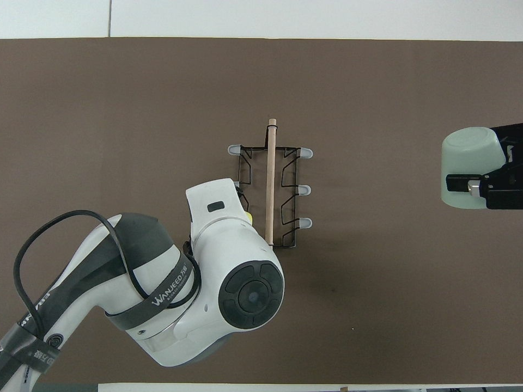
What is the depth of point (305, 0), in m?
0.919
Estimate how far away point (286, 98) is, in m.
0.883
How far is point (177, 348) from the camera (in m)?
0.385
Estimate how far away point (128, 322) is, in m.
0.371
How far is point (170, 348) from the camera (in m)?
0.384
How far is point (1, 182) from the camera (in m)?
0.859
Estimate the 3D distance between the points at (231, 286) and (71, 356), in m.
0.654
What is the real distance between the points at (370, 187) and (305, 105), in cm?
24.3
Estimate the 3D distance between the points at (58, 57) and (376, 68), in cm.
75.9
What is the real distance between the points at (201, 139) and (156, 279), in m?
0.554
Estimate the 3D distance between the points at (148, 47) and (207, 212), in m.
0.596
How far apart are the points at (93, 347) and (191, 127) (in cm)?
53.4
